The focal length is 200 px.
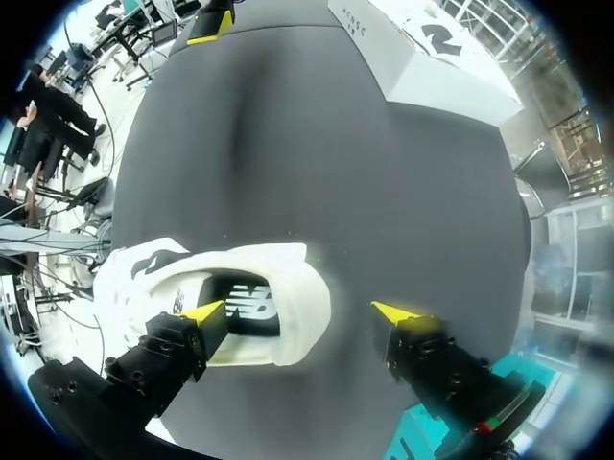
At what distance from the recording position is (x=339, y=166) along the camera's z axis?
0.685ft

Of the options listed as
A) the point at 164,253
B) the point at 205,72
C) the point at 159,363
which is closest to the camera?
the point at 159,363

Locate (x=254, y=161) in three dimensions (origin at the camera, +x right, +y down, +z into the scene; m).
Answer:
(-0.051, -0.078, 0.210)

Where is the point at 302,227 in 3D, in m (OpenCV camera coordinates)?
(0.002, -0.005, 0.204)

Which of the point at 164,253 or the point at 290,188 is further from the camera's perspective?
the point at 290,188

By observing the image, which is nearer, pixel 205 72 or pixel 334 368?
pixel 334 368

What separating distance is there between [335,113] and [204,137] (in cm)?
16.5

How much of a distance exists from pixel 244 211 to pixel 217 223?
33mm

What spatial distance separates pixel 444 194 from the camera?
205 millimetres

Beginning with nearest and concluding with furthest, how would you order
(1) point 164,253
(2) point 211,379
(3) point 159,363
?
(3) point 159,363 < (1) point 164,253 < (2) point 211,379

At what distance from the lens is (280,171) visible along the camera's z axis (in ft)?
0.69

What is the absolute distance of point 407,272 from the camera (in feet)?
0.65

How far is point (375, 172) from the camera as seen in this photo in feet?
0.68

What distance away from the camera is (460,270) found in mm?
197

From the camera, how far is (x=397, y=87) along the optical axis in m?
0.19

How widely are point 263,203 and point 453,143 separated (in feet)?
0.92

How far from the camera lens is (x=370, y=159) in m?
0.21

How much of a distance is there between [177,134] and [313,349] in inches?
12.53

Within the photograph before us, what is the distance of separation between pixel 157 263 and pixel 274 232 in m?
0.12

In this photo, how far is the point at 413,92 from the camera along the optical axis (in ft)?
0.62

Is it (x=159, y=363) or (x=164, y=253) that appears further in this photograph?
(x=164, y=253)

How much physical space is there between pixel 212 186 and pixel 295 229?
105mm

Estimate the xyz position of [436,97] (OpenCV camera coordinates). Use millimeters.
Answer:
(192, -191, 188)
